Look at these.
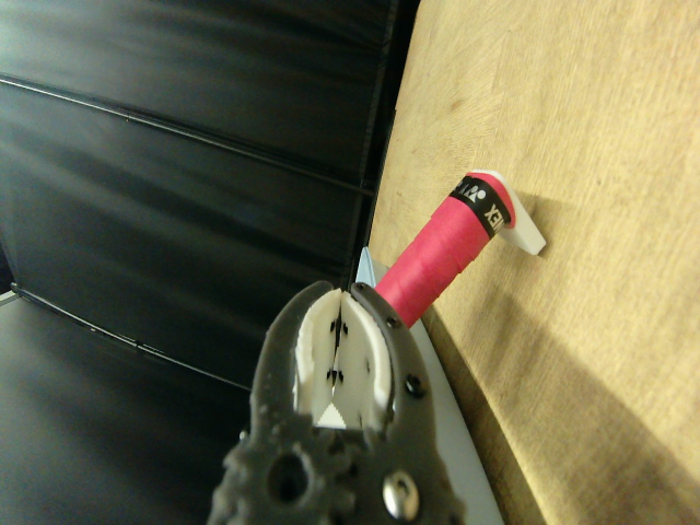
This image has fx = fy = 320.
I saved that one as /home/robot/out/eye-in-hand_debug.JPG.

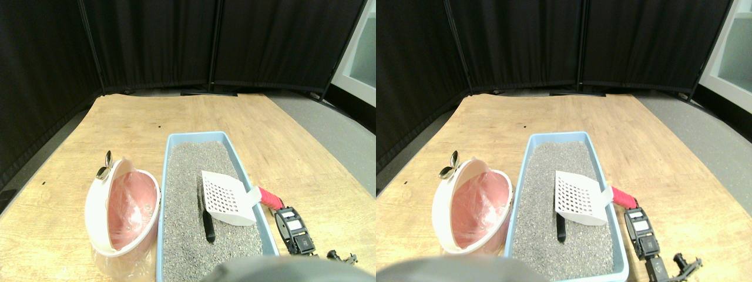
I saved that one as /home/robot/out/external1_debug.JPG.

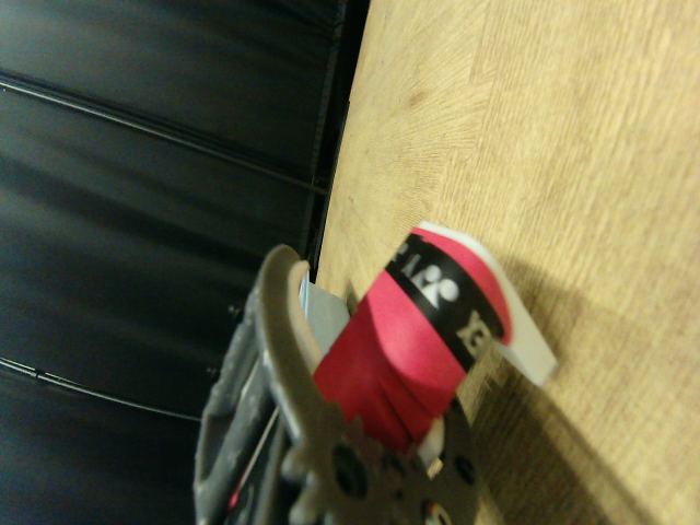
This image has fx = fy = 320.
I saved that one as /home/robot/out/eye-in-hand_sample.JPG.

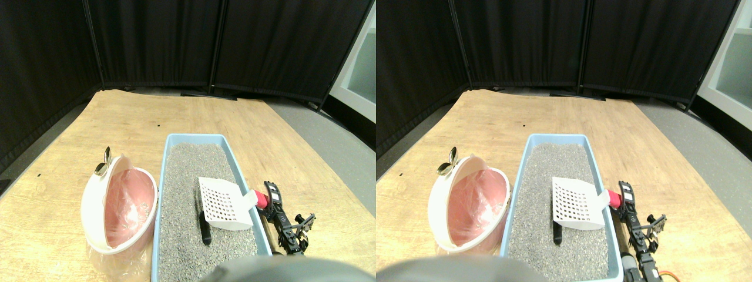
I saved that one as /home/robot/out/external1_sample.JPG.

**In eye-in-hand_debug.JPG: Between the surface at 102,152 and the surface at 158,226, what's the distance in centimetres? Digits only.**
20.3

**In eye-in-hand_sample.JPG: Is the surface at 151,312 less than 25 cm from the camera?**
No

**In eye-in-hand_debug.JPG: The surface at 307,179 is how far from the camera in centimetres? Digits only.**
69.4

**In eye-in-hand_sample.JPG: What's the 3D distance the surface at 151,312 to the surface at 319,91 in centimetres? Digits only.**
52.6

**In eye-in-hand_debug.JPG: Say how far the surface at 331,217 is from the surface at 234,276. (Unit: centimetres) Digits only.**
24.6

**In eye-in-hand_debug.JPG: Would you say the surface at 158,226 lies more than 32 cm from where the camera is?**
Yes

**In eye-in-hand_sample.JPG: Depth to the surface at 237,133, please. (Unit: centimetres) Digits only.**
61.7

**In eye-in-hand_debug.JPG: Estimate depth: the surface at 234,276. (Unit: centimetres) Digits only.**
69.6

